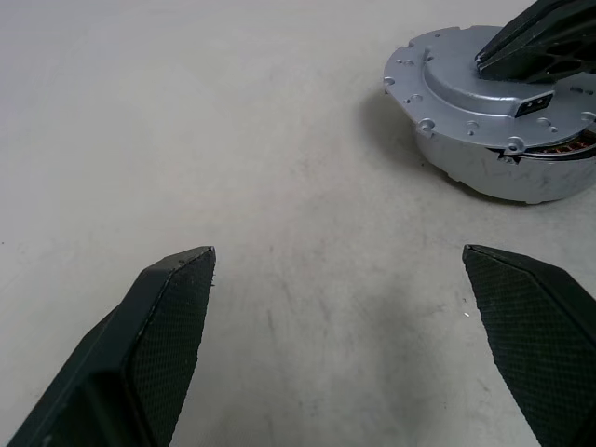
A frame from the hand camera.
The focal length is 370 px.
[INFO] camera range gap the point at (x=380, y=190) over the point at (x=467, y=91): 0.022 m
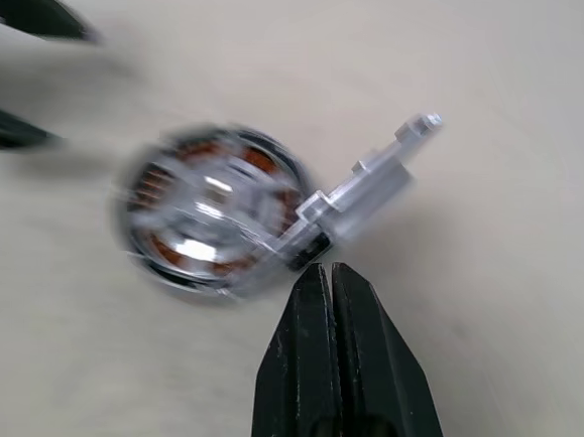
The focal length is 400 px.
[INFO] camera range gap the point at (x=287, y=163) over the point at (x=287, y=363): 0.127 m
